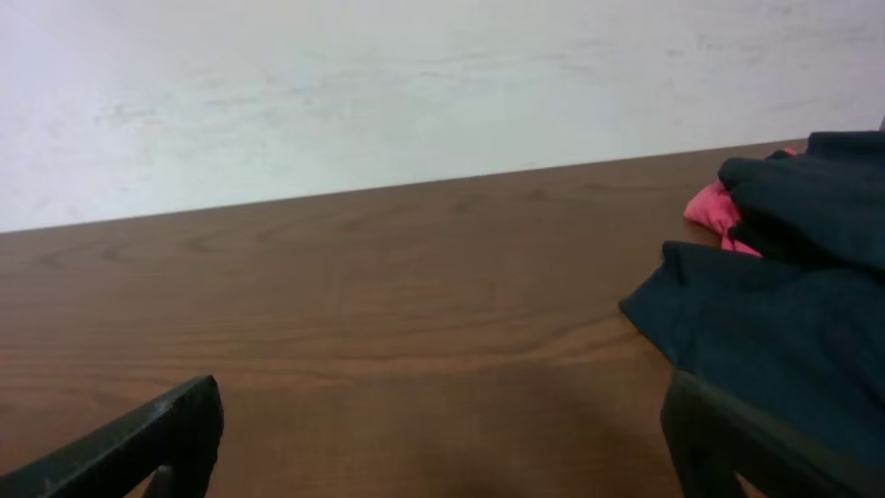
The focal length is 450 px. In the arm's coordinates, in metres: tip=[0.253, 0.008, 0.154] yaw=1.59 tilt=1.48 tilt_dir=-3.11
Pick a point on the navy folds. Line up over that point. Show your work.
Navy folds: pixel (775, 305)
Spot straight below the gripper: below the picture
Error right in the picture ≈ 0.203 m
Error up in the picture ≈ 0.174 m
Picture right, in the arm's axes = (cos(yaw), sin(yaw)) = (cos(1.59), sin(1.59)) = (-0.019, 1.000)
Picture up, in the arm's axes = (-sin(yaw), cos(yaw)) = (-1.000, -0.019)
Move = error right × picture right + error up × picture up = 0.203 × (-0.019, 1.000) + 0.174 × (-1.000, -0.019) = (-0.178, 0.200) m
Target = tip + move = (0.253, 0.008) + (-0.178, 0.200) = (0.075, 0.208) m
Length of the move = √((-0.178)² + 0.200²) = 0.268 m
Already lined up (within 0.02 m)? 0.268 ≥ 0.02, so no
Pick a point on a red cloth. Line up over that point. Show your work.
Red cloth: pixel (719, 209)
Spot straight below the gripper: below the picture
Error right in the picture ≈ 0.240 m
Error up in the picture ≈ 0.313 m
Picture right, in the arm's axes = (cos(yaw), sin(yaw)) = (cos(1.59), sin(1.59)) = (-0.019, 1.000)
Picture up, in the arm's axes = (-sin(yaw), cos(yaw)) = (-1.000, -0.019)
Move = error right × picture right + error up × picture up = 0.240 × (-0.019, 1.000) + 0.313 × (-1.000, -0.019) = (-0.318, 0.234) m
Target = tip + move = (0.253, 0.008) + (-0.318, 0.234) = (-0.065, 0.242) m
Length of the move = √((-0.318)² + 0.234²) = 0.395 m
Already lined up (within 0.02 m)? 0.395 ≥ 0.02, so no
